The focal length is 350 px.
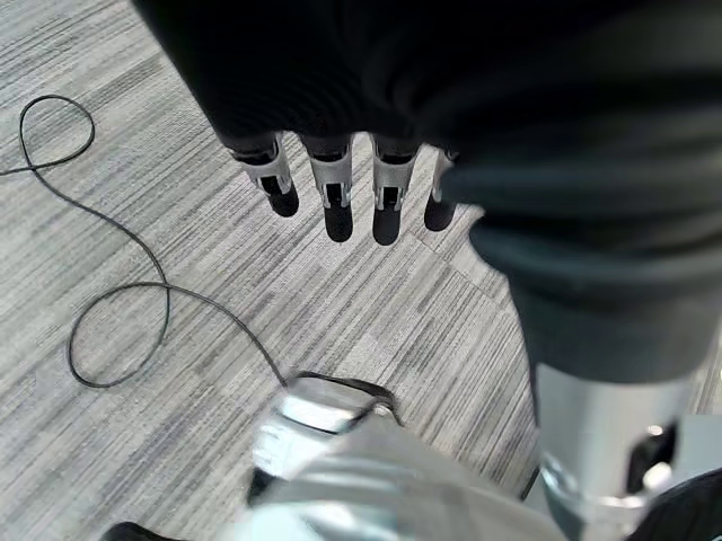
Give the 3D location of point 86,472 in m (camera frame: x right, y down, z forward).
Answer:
(-0.385, 0.249, 0.474)

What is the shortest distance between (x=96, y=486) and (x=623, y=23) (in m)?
0.661

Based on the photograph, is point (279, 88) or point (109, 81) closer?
point (279, 88)

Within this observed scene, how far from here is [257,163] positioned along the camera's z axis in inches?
4.98

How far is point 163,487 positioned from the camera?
48.9 centimetres

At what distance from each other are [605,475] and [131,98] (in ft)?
2.576

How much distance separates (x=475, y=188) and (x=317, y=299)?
21.48 inches

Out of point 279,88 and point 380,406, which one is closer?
point 279,88

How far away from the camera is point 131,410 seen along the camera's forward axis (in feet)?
1.650

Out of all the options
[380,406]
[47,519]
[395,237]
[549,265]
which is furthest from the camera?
[47,519]

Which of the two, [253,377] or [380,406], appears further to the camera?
[253,377]

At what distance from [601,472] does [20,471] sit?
2.199ft

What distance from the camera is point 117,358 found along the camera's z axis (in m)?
0.514

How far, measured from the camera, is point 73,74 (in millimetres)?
585

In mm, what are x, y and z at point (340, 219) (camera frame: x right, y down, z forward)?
(-15, -35, 175)

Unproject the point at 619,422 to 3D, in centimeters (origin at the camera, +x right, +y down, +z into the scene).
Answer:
(5.0, 2.7, 7.1)

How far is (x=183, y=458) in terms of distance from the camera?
50.1 centimetres

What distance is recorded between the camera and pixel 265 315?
57.4 cm

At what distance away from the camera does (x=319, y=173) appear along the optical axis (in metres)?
0.143

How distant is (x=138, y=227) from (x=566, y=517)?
25.25 inches

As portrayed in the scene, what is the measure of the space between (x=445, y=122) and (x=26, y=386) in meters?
0.663

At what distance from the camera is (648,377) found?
0.211ft

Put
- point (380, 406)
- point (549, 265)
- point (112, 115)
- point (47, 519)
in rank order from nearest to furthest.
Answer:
point (549, 265) < point (380, 406) < point (47, 519) < point (112, 115)
